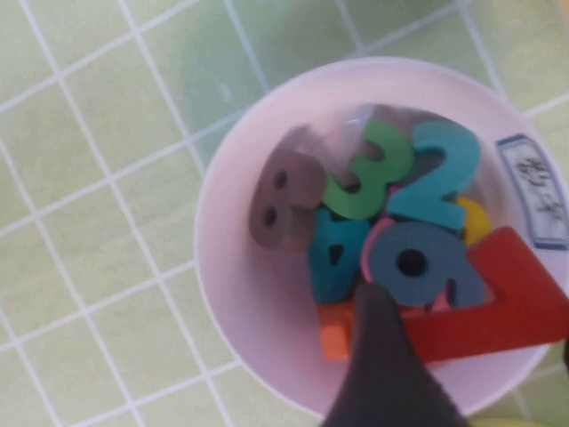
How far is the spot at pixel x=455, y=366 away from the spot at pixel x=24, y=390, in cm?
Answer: About 20.7 centimetres, straight-line.
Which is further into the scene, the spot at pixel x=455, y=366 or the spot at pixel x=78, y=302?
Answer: The spot at pixel x=78, y=302 is further.
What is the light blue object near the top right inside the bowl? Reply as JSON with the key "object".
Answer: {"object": "number 2 shape"}
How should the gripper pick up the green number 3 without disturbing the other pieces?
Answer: Grip it gently by its exposed edges and lift it straight up so the pieces beside it stay put.
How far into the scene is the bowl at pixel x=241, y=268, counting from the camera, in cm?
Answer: Looks like 21.5 centimetres.
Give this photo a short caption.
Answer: Colorful number shapes in a bowl
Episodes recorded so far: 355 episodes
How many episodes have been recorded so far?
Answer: So far, 355 episodes have been recorded.
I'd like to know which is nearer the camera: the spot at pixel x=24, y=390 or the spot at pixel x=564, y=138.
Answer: Should be the spot at pixel x=564, y=138.
